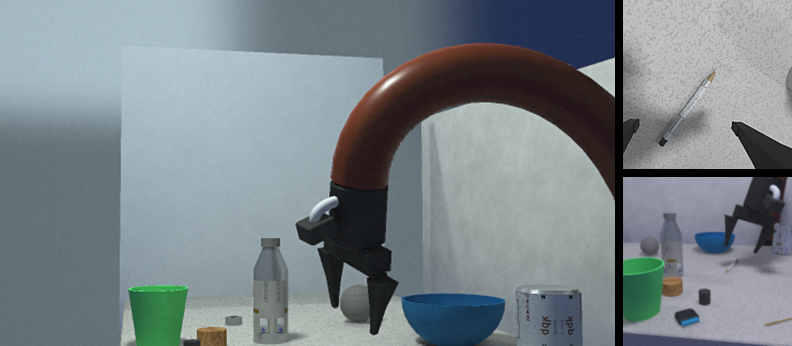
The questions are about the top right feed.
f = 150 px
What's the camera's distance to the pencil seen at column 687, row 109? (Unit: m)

About 0.19 m.

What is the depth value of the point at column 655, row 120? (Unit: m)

Roughly 0.18 m.

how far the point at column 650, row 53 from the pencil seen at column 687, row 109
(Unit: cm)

It comes to 8 cm.

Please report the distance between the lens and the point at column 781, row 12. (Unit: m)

Depth: 0.20 m.

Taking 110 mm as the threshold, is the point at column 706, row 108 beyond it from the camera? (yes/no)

Yes.

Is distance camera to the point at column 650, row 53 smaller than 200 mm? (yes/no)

Yes.

